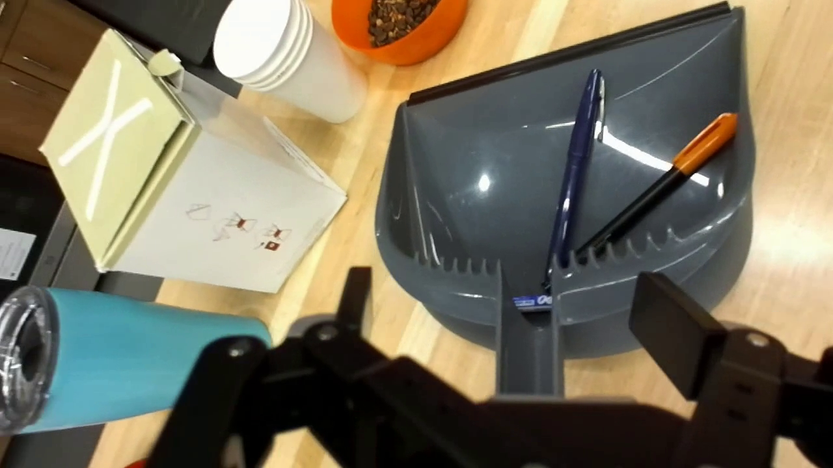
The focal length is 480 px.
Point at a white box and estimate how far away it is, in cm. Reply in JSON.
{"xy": [220, 208], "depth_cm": 33.4}
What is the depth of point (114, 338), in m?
0.307
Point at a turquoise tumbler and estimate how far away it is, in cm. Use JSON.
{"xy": [150, 357], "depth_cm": 32.5}
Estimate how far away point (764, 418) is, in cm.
8.2
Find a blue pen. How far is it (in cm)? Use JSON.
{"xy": [576, 169], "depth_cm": 31.0}
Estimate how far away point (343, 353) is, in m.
0.106
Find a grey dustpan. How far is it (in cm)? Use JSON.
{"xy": [468, 169], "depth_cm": 35.8}
